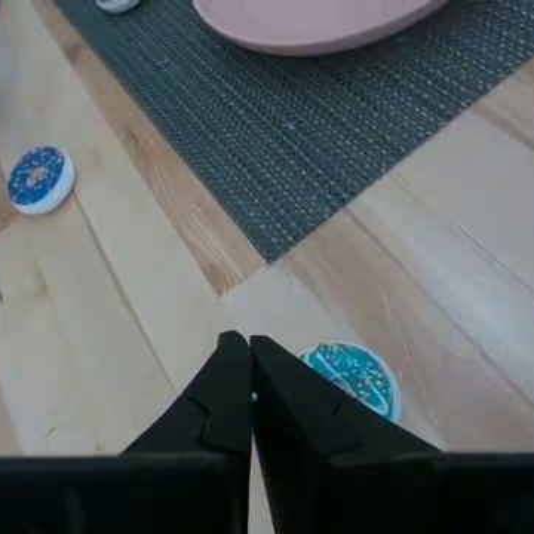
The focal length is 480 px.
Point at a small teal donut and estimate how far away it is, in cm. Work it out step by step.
Position in the image: (356, 377)
Endpoints: (317, 344), (399, 399)
Size in pixels = sqrt((399 - 317)**2 + (399 - 344)**2) = 99 px
True size ~ 3.9 cm
Depth = focal length * true size / size in pixels = 480 * 3.9 / 99 = 18.9 cm
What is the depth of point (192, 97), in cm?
31.5
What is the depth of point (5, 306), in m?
0.310
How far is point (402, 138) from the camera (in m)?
0.244
